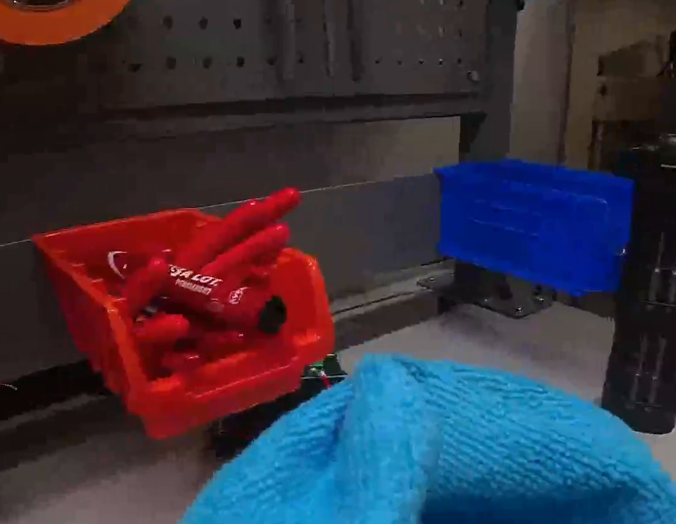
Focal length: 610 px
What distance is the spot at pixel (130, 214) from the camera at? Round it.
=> 17 in
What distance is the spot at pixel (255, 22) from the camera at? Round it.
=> 18 in
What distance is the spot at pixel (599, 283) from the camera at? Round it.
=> 17 in
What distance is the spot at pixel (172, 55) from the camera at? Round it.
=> 16 in
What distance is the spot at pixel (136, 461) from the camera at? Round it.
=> 16 in
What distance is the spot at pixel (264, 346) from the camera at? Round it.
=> 11 in
